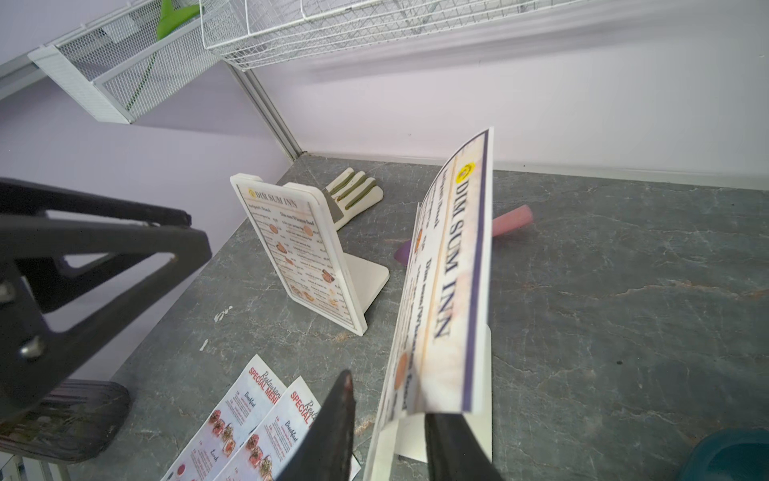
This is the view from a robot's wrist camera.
Find the left/right offset of the DIM SUM INN menu at (433, 374) relative to the tips of the gripper. I need it in cm. Answer: 1.4 centimetres right.
In this wrist-cam shot, should you move up or down to point straight at the DIM SUM INN menu at (433, 374)? Answer: Up.
